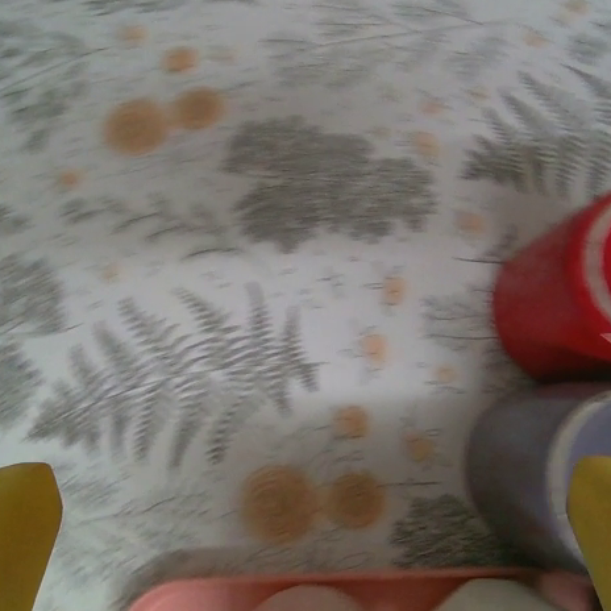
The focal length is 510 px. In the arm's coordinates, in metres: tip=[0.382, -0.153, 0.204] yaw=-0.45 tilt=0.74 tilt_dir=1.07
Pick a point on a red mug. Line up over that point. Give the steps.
Red mug: at (609, 289)
Spot straight below the gripper: (297, 461)
Error right in the image ≈ 0.127 m
Error up in the image ≈ 0.067 m
Image right, in the arm's axes = (cos(yaw), sin(yaw)) = (cos(-0.45), sin(-0.45)) = (0.900, -0.435)
Image up, in the arm's axes = (-sin(yaw), cos(yaw)) = (0.435, 0.900)
Move = error right · image right + error up · image up = 0.127 · (0.900, -0.435) + 0.067 · (0.435, 0.900) = (0.143, 0.005) m
Goal = tip + move = (0.382, -0.153) + (0.143, 0.005) = (0.525, -0.148) m
Length of the move = √(0.143² + 0.005²) = 0.143 m
Lined up before moving (within 0.02 m)? 0.143 ≥ 0.02, so no
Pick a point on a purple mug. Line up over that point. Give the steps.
Purple mug: at (536, 473)
Spot straight below the gripper: (297, 461)
Error right in the image ≈ 0.092 m
Error up in the image ≈ -0.004 m
Image right, in the arm's axes = (cos(yaw), sin(yaw)) = (cos(-0.45), sin(-0.45)) = (0.900, -0.435)
Image up, in the arm's axes = (-sin(yaw), cos(yaw)) = (0.435, 0.900)
Move = error right · image right + error up · image up = 0.092 · (0.900, -0.435) + (-0.004) · (0.435, 0.900) = (0.081, -0.044) m
Goal = tip + move = (0.382, -0.153) + (0.081, -0.044) = (0.463, -0.197) m
Length of the move = √(0.081² + (-0.044)²) = 0.092 m
Lined up before moving (within 0.02 m)? 0.092 ≥ 0.02, so no
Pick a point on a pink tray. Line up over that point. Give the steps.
Pink tray: at (365, 591)
Spot straight below the gripper: (297, 461)
Error right in the image ≈ 0.032 m
Error up in the image ≈ -0.062 m
Image right, in the arm's axes = (cos(yaw), sin(yaw)) = (cos(-0.45), sin(-0.45)) = (0.900, -0.435)
Image up, in the arm's axes = (-sin(yaw), cos(yaw)) = (0.435, 0.900)
Move = error right · image right + error up · image up = 0.032 · (0.900, -0.435) + (-0.062) · (0.435, 0.900) = (0.002, -0.070) m
Goal = tip + move = (0.382, -0.153) + (0.002, -0.070) = (0.384, -0.223) m
Length of the move = √(0.002² + (-0.070)²) = 0.070 m
Lined up before moving (within 0.02 m)? 0.070 ≥ 0.02, so no
